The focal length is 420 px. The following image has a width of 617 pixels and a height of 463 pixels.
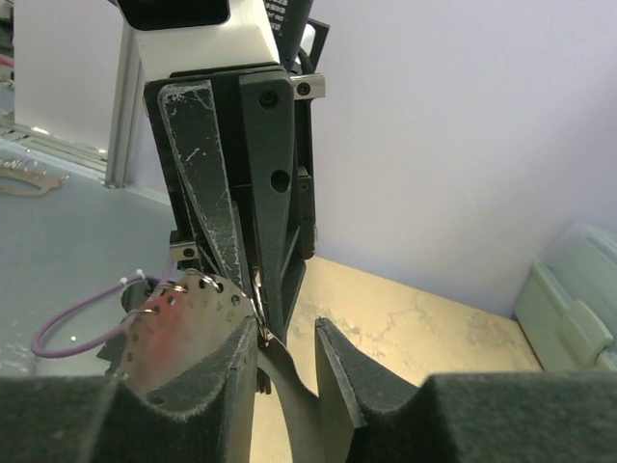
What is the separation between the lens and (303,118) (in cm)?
20.2

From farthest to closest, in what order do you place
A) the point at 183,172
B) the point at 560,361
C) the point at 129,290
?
the point at 560,361, the point at 129,290, the point at 183,172

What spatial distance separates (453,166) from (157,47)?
25.27 inches

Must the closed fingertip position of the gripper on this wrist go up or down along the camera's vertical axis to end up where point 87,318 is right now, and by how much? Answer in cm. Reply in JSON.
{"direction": "down", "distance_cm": 7.2}

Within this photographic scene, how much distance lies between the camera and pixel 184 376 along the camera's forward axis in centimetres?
8.8

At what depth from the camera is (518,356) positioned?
707 mm

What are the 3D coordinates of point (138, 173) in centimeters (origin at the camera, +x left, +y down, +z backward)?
(31.8, -10.9, -76.9)

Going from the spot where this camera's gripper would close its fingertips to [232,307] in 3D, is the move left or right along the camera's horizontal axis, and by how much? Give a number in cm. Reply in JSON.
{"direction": "left", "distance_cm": 2.2}

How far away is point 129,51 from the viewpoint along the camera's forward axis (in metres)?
0.658

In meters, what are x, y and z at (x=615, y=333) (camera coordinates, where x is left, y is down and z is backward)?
(-0.416, 0.138, -0.575)

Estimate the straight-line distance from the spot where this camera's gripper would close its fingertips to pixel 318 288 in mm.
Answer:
547

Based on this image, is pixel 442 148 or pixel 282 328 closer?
pixel 282 328

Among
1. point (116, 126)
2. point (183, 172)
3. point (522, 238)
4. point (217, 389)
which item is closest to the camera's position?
point (217, 389)

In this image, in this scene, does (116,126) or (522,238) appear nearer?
(116,126)

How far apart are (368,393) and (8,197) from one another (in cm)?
72.1

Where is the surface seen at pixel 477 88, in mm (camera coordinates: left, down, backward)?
(-269, -228, -677)

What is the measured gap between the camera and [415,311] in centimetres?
72.7

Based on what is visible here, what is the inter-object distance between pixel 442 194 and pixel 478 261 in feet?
0.517

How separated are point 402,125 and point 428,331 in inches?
13.49

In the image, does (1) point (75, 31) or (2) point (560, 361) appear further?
(1) point (75, 31)

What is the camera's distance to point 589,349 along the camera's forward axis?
0.582m

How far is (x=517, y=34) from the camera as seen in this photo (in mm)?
642

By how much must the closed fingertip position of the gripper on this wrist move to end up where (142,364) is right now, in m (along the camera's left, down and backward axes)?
(0.055, 0.022, -0.007)

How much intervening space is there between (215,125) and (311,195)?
0.064 meters

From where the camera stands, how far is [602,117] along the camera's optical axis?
681 mm

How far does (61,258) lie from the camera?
540 millimetres

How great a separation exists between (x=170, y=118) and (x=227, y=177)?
3.3 centimetres
